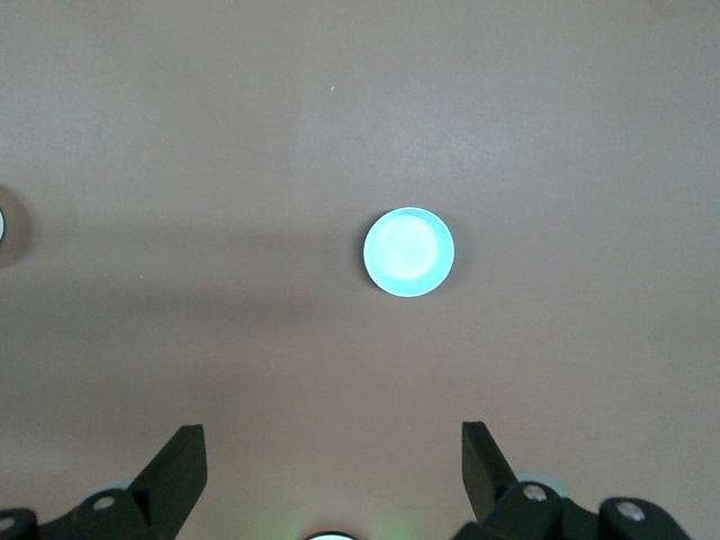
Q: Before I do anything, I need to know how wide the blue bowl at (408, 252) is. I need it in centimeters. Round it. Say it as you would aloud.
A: Twelve centimetres
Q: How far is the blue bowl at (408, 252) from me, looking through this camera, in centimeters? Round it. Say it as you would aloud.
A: Sixty-one centimetres
